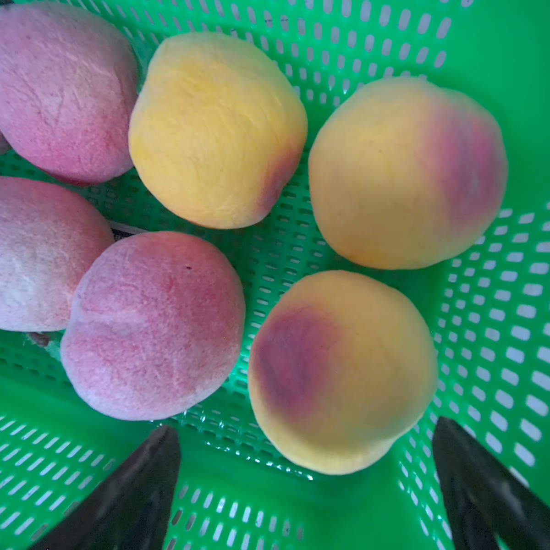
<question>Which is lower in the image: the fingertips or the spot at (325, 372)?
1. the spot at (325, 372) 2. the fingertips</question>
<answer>2.</answer>
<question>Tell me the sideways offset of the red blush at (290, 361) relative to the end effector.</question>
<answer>0.6 cm left</answer>
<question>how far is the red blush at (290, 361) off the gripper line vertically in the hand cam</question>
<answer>1.0 cm up</answer>
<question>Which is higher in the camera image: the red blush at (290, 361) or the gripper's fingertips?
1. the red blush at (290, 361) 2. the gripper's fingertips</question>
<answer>1.</answer>
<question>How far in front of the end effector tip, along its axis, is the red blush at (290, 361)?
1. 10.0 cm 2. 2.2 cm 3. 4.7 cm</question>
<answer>2.</answer>
